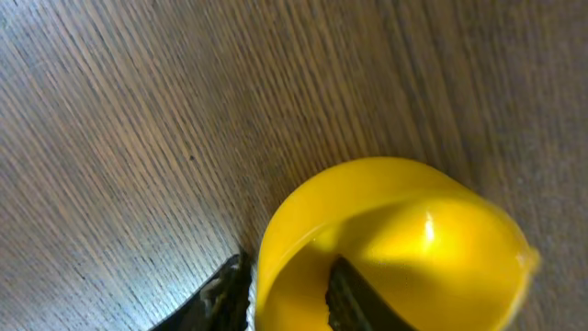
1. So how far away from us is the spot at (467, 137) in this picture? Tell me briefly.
93 millimetres, roughly.
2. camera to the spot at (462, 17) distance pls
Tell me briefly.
Maybe 84 millimetres.
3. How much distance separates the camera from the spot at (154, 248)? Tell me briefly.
97 millimetres.
